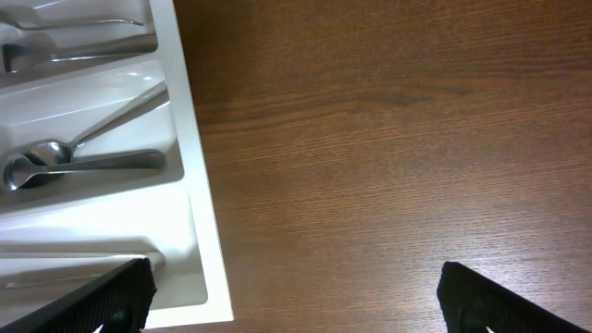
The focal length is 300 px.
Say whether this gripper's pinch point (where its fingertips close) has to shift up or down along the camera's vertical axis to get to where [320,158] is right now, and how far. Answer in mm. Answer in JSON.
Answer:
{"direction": "up", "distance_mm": 41}

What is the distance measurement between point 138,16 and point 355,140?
236mm

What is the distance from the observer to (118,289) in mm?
78

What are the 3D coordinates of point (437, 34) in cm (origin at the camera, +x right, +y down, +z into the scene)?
(12.5, -11.3, 25.8)

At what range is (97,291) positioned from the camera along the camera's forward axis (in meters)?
0.070

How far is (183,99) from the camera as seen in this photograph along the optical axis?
0.755ft

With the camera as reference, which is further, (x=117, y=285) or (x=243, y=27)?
(x=243, y=27)

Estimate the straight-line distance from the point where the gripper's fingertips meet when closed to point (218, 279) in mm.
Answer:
163

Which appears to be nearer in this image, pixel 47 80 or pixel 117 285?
pixel 117 285

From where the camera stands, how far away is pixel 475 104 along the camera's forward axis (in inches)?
10.14

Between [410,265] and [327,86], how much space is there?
0.584ft

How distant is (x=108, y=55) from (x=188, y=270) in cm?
22.1

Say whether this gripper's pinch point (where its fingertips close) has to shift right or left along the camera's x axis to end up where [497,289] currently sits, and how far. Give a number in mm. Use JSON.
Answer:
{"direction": "right", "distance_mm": 50}

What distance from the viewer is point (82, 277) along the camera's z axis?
1.002 feet

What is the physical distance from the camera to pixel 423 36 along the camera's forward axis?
26.0 cm

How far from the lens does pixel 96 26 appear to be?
287 millimetres

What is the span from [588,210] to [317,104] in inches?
9.72

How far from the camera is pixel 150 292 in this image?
0.310ft

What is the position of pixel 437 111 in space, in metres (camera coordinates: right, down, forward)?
(0.126, -0.047, 0.261)

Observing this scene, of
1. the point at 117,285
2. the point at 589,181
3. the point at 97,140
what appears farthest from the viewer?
the point at 97,140

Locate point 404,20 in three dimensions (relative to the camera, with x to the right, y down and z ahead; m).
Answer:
(0.097, -0.126, 0.261)

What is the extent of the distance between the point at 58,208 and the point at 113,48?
6.19 inches

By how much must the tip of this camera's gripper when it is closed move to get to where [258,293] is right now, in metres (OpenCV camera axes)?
(-0.033, 0.089, 0.193)

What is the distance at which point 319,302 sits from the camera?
0.282 meters

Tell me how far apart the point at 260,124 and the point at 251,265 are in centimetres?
13.4

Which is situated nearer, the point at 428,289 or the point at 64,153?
the point at 428,289

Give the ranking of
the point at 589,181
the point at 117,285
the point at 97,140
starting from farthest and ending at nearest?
1. the point at 97,140
2. the point at 589,181
3. the point at 117,285
